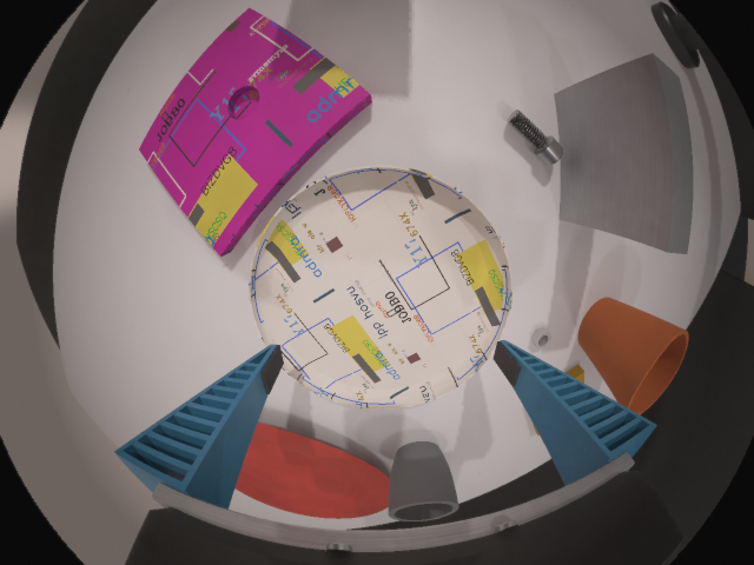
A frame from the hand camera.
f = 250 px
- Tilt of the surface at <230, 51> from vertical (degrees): 90°
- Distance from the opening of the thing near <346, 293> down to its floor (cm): 1.0 cm
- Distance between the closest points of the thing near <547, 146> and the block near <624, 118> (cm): 0.6 cm
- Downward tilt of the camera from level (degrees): 70°
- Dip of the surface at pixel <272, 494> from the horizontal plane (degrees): 12°
